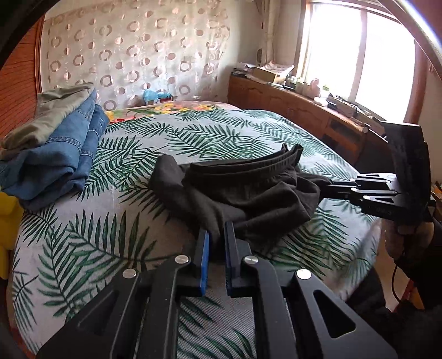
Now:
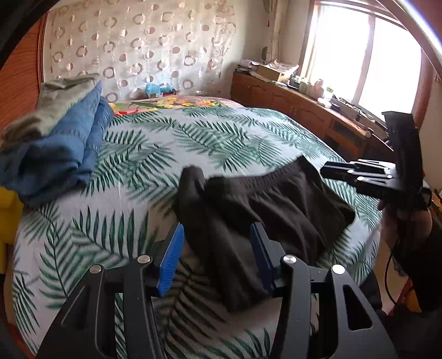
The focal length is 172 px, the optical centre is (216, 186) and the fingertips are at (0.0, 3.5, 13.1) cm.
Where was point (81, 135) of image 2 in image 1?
[77, 142]
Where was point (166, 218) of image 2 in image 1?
[156, 219]
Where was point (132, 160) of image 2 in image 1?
[126, 164]
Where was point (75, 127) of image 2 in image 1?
[70, 134]
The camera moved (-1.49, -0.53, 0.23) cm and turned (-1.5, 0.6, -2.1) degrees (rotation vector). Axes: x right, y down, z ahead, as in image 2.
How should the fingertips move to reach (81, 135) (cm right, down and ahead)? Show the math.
Same point in image 1: (77, 142)
Lens distortion: too large to triangulate
Estimated depth: about 16.2 cm
Right of the camera: about -17.3 cm
Down from the camera: about -6.5 cm
From the fingertips = (right, down, depth) - fingertips = (-17.3, -6.5, 16.2) - (0.0, 3.5, 13.1) = (-17.3, -10.0, 3.1) cm
Would closing now pinch that exact spot? no
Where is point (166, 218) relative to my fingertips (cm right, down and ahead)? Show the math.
Same point in image 1: (156, 219)
Lens distortion: too large to triangulate
Estimated depth: about 16.8 cm
Right of the camera: about -5.1 cm
Down from the camera: about 3.3 cm
From the fingertips = (right, down, depth) - fingertips = (-5.1, 3.3, 16.8) - (0.0, 3.5, 13.1) = (-5.1, -0.2, 3.7) cm
Would closing now pinch that exact spot? no
